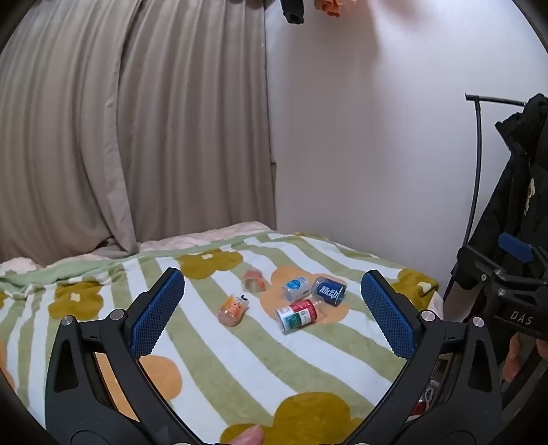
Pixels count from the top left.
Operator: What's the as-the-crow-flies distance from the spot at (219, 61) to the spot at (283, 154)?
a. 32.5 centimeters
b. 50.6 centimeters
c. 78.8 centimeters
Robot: c. 78.8 centimeters
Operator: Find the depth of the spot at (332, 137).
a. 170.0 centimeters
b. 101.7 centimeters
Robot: b. 101.7 centimeters
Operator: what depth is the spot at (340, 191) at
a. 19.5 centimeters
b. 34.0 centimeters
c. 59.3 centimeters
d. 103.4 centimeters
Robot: d. 103.4 centimeters
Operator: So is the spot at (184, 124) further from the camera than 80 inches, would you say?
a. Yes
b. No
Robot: b. No
